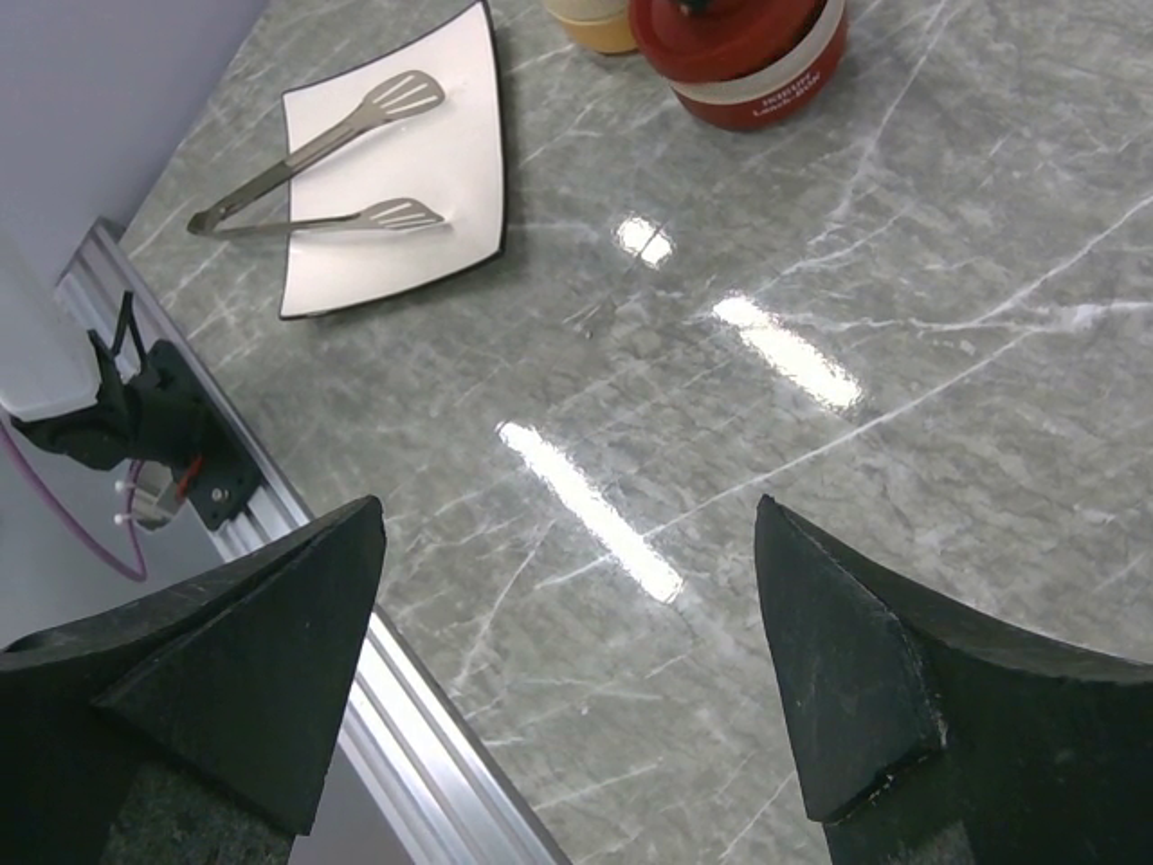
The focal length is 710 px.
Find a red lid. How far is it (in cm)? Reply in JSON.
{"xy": [723, 44], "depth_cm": 38.7}
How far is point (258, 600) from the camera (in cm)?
9.5
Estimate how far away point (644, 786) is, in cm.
42.7
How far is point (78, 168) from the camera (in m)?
0.71
